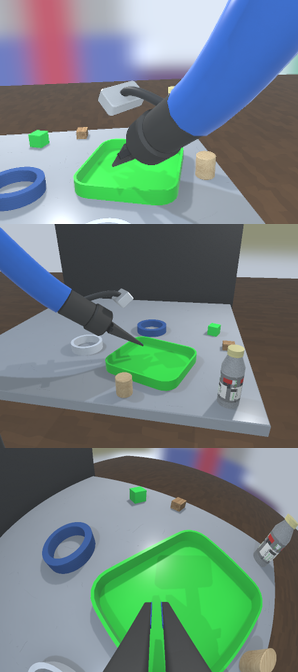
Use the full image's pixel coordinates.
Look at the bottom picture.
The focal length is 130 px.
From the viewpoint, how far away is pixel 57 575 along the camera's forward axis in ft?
0.562

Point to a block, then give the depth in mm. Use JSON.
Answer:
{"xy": [178, 504], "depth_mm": 275}

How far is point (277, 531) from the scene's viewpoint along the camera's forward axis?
0.146 m

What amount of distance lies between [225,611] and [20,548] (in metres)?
0.441

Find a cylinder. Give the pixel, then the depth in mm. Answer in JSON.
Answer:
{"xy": [253, 657], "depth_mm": 85}

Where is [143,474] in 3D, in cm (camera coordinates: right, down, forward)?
(-13.6, -184.6, 231.6)

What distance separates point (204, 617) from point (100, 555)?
18.3 centimetres

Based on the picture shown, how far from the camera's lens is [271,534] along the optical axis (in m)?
0.164

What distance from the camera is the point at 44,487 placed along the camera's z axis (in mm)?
306

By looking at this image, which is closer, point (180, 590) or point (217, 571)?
point (180, 590)

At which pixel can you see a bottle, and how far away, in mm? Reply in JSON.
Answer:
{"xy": [275, 541], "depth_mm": 154}

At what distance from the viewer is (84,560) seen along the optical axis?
18.2cm

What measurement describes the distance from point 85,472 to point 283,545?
0.705 meters

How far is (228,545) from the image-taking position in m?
0.231

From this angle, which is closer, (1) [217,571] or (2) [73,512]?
(1) [217,571]

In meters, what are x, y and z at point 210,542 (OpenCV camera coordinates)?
(0.104, -0.029, 0.198)

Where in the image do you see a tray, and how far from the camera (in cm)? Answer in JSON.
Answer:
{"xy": [191, 592], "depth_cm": 16.6}

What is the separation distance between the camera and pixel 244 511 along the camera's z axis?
69.17 inches

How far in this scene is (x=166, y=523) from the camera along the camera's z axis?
10.10 inches

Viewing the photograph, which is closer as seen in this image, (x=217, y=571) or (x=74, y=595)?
(x=74, y=595)

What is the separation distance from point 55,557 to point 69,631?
13.6 centimetres
